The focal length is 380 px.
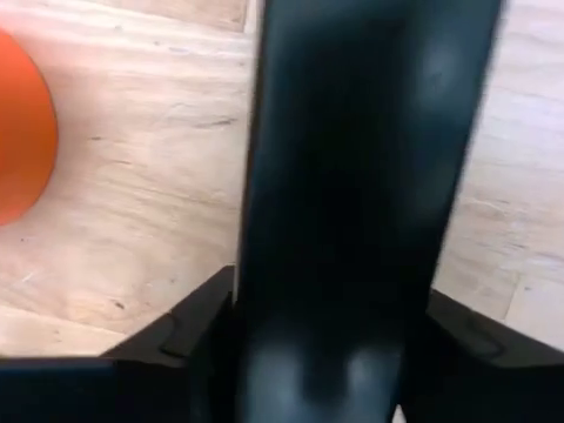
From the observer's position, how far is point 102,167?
0.345ft

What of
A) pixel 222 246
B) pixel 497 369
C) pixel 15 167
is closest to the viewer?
pixel 497 369

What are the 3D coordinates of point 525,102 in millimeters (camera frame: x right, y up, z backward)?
(61, 27, -97)

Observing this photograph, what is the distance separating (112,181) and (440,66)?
8.8 cm

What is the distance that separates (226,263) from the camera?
0.358 ft

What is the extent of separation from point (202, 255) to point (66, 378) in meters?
0.07

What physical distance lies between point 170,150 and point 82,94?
0.03 meters

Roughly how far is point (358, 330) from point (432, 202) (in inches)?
1.00

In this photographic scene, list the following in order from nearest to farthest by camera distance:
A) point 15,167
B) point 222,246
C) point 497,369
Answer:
1. point 497,369
2. point 15,167
3. point 222,246

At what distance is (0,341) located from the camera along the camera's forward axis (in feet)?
0.39

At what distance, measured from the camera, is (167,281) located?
11.1 centimetres

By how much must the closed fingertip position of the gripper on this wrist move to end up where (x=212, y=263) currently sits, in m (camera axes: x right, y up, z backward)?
(-0.027, 0.004, 0.000)

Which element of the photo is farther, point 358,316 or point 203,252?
point 203,252

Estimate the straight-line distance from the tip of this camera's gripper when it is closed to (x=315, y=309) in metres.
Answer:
0.04

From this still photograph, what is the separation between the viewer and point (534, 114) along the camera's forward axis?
0.322 feet

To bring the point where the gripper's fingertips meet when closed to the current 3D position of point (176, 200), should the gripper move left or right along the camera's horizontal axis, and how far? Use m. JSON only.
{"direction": "left", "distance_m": 0.036}

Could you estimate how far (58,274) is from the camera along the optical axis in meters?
0.11

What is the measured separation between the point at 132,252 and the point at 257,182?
0.06 m

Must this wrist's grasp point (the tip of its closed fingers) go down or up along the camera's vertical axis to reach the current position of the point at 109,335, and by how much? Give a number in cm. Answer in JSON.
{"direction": "down", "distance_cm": 1.9}

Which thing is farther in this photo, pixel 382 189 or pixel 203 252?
pixel 203 252

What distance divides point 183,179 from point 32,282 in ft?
0.19

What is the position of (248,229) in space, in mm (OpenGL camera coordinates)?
(-6, -3, -64)

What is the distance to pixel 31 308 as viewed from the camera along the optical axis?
0.377ft

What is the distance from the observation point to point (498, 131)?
0.10 meters

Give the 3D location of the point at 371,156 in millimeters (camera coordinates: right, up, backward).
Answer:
(14, 8, -60)

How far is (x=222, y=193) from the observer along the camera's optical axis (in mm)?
105
